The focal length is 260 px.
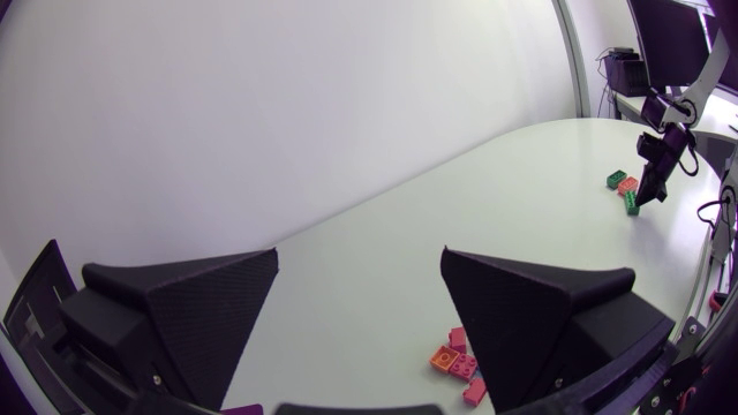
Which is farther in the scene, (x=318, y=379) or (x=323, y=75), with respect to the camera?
(x=323, y=75)

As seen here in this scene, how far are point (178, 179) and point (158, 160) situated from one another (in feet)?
0.296

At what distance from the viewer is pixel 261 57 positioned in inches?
25.12

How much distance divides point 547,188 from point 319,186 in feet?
2.147

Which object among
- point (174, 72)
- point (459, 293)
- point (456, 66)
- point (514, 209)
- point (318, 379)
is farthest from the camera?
point (456, 66)

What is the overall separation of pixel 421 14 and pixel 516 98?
0.538 meters

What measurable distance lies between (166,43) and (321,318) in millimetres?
844

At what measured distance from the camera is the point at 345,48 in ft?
2.277

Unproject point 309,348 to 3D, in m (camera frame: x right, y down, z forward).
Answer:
(-0.086, 0.294, 0.409)

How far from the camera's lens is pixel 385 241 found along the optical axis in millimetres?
628

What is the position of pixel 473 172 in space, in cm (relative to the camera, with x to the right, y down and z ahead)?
(36.3, -4.7, 75.9)

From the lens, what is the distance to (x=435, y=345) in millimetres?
333

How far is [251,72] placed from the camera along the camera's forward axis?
0.644m

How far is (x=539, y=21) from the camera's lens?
2.726 ft

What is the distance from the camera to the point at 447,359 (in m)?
0.286

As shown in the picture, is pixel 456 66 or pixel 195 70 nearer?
pixel 195 70

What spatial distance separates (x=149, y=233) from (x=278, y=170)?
53.5 cm

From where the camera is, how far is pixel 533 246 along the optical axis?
0.412m

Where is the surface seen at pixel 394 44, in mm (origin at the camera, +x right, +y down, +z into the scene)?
(120, -446, 726)

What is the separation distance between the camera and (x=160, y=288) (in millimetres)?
43

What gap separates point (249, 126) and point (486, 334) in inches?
29.51

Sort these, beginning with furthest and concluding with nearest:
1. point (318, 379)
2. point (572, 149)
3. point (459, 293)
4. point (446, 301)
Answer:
point (572, 149), point (446, 301), point (318, 379), point (459, 293)

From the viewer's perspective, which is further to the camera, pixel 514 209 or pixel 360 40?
pixel 360 40
